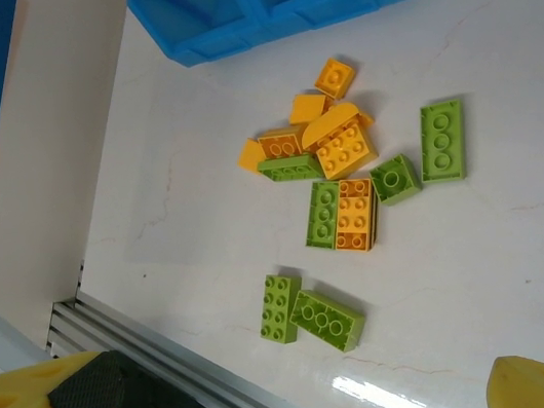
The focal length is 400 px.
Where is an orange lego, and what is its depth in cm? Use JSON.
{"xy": [334, 81], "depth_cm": 39.3}
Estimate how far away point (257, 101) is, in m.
0.46
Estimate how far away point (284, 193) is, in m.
0.43
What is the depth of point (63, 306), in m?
0.71
